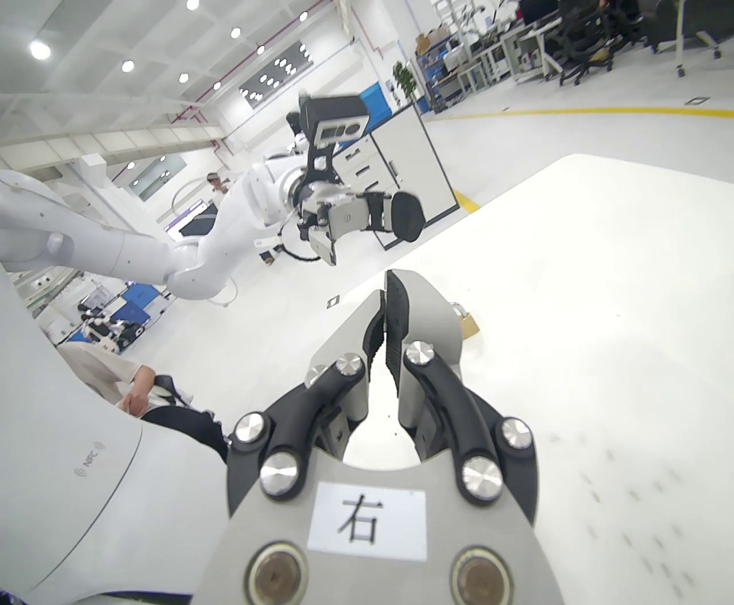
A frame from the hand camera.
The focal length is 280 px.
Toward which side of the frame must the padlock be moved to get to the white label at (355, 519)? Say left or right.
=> left
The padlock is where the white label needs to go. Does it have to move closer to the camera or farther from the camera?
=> farther
